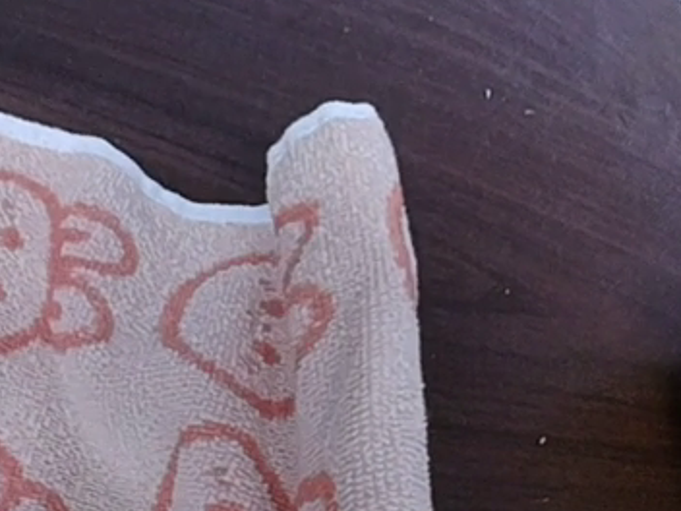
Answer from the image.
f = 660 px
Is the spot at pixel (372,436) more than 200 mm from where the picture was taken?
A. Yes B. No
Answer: B
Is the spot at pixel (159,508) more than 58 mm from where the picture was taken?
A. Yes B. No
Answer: A
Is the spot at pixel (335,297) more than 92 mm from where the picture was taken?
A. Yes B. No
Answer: A
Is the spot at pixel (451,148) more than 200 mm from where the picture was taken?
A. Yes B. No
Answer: A
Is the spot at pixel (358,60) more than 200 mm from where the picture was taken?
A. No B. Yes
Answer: B
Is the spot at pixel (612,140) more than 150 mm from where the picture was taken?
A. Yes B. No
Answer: A
